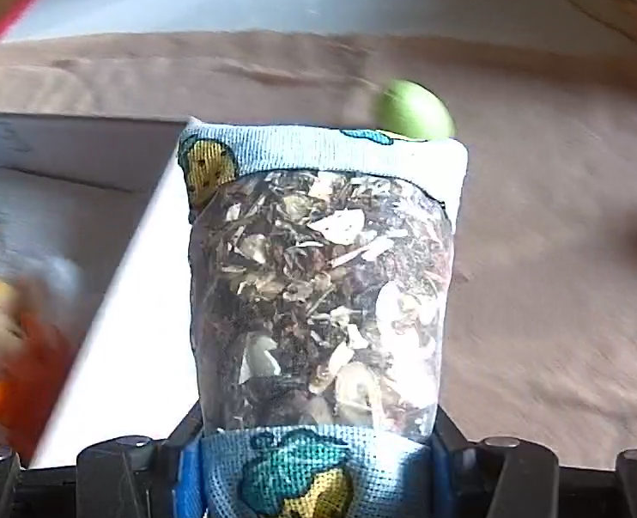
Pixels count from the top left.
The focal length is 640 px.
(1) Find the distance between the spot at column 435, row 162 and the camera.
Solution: 4.7 inches.
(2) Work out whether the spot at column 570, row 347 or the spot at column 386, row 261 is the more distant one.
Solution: The spot at column 570, row 347.
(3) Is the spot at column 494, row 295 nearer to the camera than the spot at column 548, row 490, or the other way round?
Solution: The spot at column 548, row 490.
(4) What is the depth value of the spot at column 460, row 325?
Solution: 13.1 inches.
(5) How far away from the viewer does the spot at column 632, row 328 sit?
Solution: 12.1 inches.
